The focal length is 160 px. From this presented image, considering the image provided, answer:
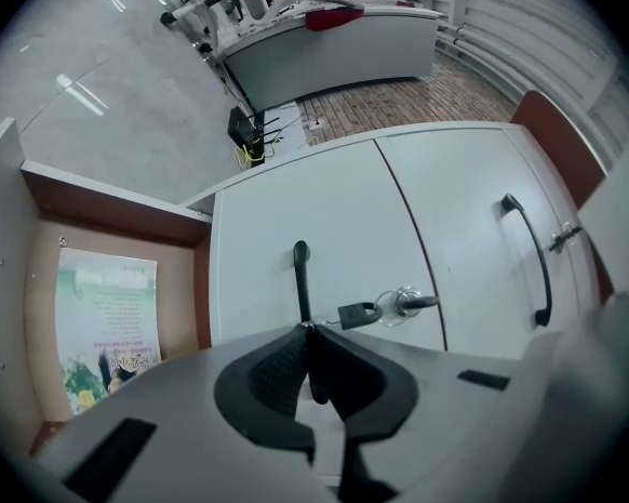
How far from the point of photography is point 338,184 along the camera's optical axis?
0.448 feet

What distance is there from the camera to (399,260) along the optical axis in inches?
4.32

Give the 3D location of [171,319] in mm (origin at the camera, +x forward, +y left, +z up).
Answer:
(193, 221, -108)

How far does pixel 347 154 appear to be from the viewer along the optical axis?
0.470 feet

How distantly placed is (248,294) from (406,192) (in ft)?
0.520

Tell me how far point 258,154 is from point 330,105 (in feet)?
2.155

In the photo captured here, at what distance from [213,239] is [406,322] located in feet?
0.619

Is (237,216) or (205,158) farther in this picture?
(205,158)

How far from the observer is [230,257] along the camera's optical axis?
0.145 meters

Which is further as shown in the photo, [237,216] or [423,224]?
[237,216]

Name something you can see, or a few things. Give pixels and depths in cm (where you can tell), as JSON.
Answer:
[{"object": "white drawer", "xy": [288, 202], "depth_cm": 14.4}, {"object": "small padlock", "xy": [357, 316]}, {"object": "leaflet", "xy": [108, 322]}]

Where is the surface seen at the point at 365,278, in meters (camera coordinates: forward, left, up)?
(0.112, -0.036, -0.019)

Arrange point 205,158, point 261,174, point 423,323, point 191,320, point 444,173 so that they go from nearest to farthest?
point 423,323
point 444,173
point 261,174
point 191,320
point 205,158

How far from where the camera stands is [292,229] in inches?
5.34

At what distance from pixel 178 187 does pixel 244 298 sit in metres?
0.461

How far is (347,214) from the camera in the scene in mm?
128

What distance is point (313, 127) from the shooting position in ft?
2.959

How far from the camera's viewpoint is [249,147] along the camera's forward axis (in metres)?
0.773
